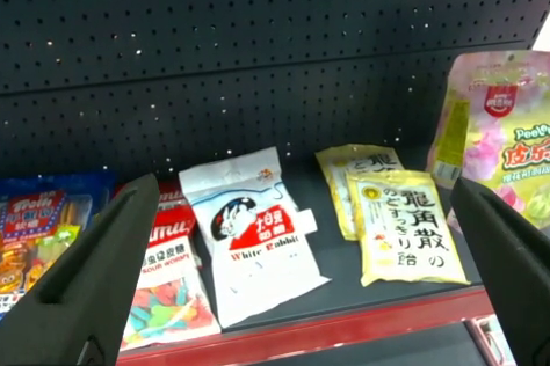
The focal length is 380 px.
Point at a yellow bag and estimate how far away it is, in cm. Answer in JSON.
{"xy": [410, 253], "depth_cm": 48.5}
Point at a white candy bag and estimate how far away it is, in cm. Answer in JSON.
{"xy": [250, 218], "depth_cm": 49.8}
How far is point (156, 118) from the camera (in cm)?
55.5
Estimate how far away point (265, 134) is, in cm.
60.9
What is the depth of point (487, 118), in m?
0.447
